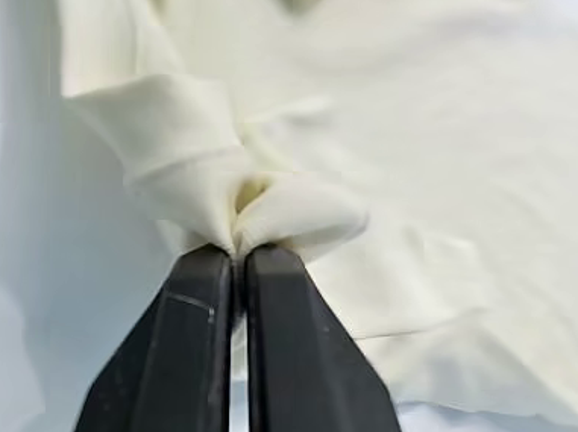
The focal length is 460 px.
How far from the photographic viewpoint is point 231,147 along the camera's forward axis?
99mm

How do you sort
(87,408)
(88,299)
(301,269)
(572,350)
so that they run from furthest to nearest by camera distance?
1. (572,350)
2. (88,299)
3. (301,269)
4. (87,408)

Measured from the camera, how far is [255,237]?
91 millimetres

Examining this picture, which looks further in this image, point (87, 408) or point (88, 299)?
point (88, 299)

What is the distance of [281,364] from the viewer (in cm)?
6.3

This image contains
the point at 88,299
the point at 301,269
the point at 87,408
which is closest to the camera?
the point at 87,408

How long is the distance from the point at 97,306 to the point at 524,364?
172 millimetres

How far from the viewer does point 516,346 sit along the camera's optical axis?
0.661 feet

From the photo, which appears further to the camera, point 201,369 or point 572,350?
point 572,350

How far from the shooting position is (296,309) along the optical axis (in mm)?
71

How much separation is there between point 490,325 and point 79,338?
157 millimetres

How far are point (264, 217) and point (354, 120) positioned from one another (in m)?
0.118

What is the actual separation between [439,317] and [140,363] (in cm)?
13.8

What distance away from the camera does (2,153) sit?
0.112 metres

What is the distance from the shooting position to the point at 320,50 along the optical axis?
200 mm

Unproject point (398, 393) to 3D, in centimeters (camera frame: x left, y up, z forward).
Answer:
(-3.8, -6.3, 16.6)

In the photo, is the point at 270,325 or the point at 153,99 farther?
the point at 153,99

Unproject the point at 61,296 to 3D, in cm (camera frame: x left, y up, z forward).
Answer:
(5.8, -2.1, 11.3)

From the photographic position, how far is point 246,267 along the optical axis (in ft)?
0.273

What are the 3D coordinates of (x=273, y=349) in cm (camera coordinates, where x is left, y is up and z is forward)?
(0.2, -1.9, 6.5)

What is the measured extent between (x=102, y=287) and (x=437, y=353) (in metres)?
0.123

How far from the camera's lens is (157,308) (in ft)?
0.229
